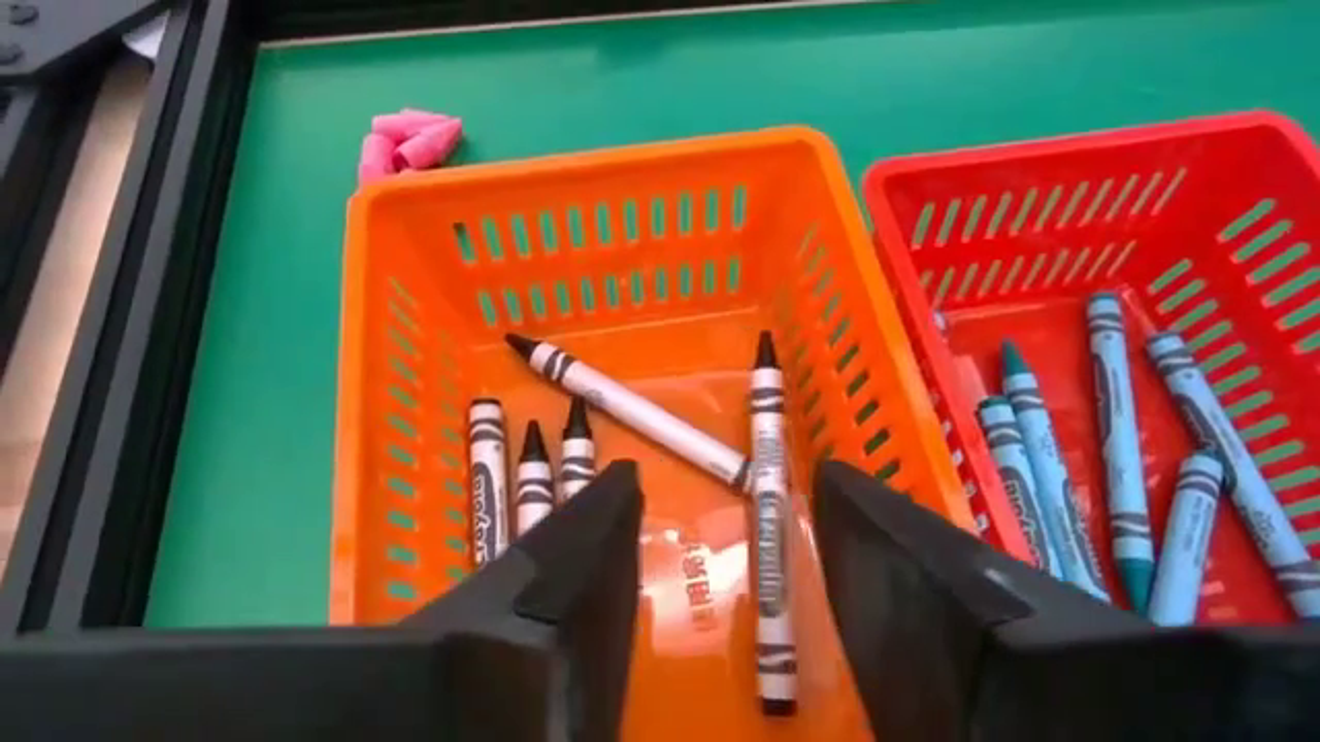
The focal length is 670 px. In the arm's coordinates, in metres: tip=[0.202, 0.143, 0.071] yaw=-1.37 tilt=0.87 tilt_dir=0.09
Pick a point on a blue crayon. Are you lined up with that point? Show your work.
Blue crayon: pixel (1281, 547)
Going straight down, the gripper lands at: (673, 587)
Error right in the picture: about 0.153 m
Error up in the picture: about 0.008 m
Picture right, in the arm's axes = (cos(yaw), sin(yaw)) = (cos(-1.37), sin(-1.37)) = (0.199, -0.980)
Picture up, in the arm's axes = (-sin(yaw), cos(yaw)) = (0.980, 0.199)
Move = error right * picture right + error up * picture up = 0.153 * (0.199, -0.980) + 0.008 * (0.980, 0.199) = (0.038, -0.148) m
Goal = tip + move = (0.202, 0.143) + (0.038, -0.148) = (0.240, -0.005) m
Length of the move = sqrt(0.038^2 + (-0.148)^2) = 0.153 m
Lined up (within 0.02 m)? 0.153 >= 0.02, so no
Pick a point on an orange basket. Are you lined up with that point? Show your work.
Orange basket: pixel (634, 254)
Going straight down, the gripper lands at: (673, 587)
Error right in the picture: about -0.014 m
Error up in the picture: about 0.079 m
Picture right, in the arm's axes = (cos(yaw), sin(yaw)) = (cos(-1.37), sin(-1.37)) = (0.199, -0.980)
Picture up, in the arm's axes = (-sin(yaw), cos(yaw)) = (0.980, 0.199)
Move = error right * picture right + error up * picture up = -0.014 * (0.199, -0.980) + 0.079 * (0.980, 0.199) = (0.075, 0.029) m
Goal = tip + move = (0.202, 0.143) + (0.075, 0.029) = (0.277, 0.172) m
Length of the move = sqrt(0.075^2 + 0.029^2) = 0.080 m
Lined up (within 0.02 m)? 0.080 >= 0.02, so no
